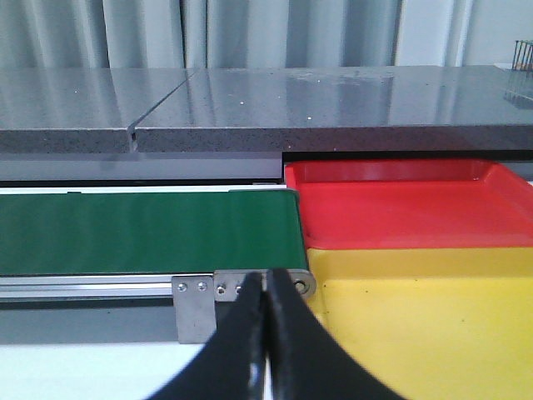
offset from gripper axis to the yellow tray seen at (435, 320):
right: 0.148 meters / down: 0.166 meters
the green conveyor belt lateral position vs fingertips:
left: 0.182 meters
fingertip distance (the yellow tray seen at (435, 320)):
0.304 meters
